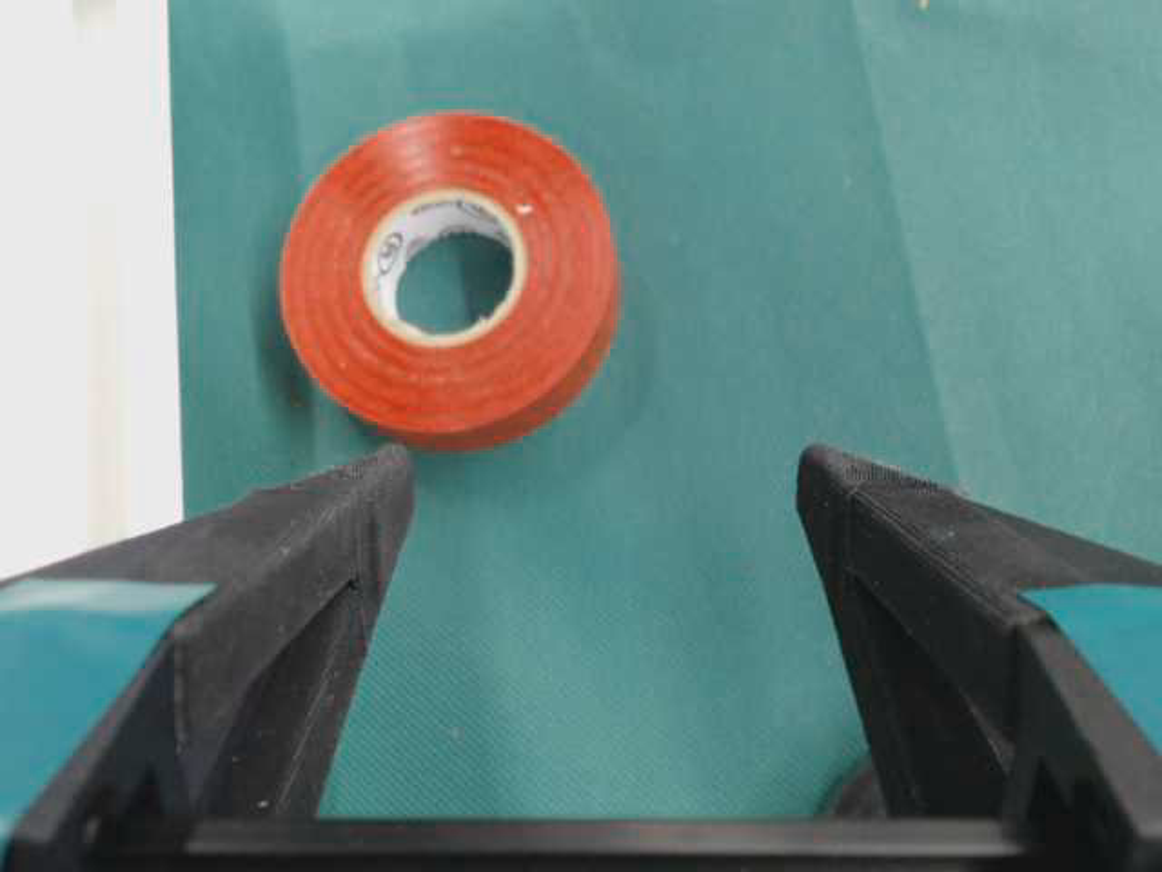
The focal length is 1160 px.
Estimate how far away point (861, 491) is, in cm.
13.5
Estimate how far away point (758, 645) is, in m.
0.24
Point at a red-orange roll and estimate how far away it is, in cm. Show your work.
Position in the image: (433, 177)
Edges: (282, 282), (618, 282)
Apparent span = 618 − 282 = 336 px
True span ≈ 7.4 cm
Distance from the camera = focal length × true span / apparent span = 1160 × 7.4 / 336 = 25.5 cm
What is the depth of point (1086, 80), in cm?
26.6
